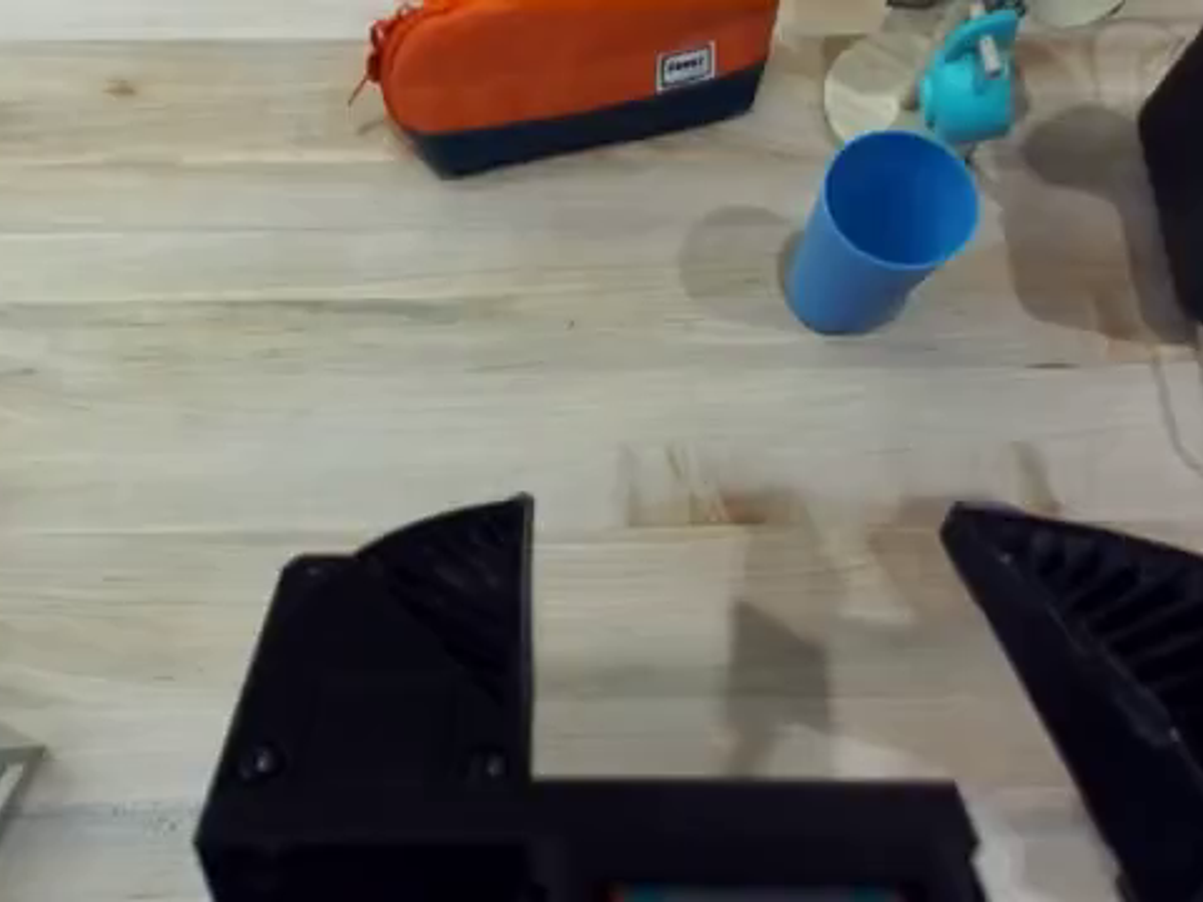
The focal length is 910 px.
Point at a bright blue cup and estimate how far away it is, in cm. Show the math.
Position in the image: (880, 231)
Edge pixels: (790, 308), (948, 150)
Apparent span = √((948 − 790)² + (308 − 150)²) = 223 px
Real span ≈ 11.3 cm
Depth = focal length × real span ÷ apparent span = 910 × 11.3 ÷ 223 = 46.1 cm
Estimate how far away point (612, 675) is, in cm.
47.8
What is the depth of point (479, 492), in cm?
50.4
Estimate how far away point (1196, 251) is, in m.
0.481
